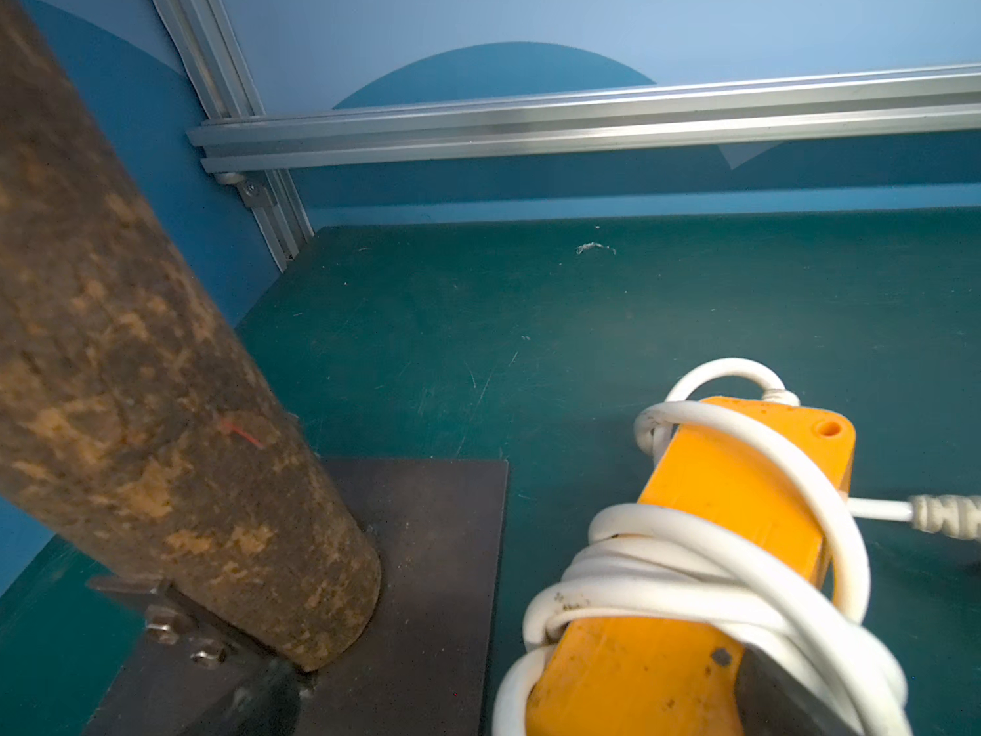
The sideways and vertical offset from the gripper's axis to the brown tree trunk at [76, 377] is 7.4 cm to the left and 5.9 cm up.
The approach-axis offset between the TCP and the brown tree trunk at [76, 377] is 0.6 cm.
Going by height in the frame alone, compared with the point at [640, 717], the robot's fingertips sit higher.
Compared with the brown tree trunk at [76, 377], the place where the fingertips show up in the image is lower.
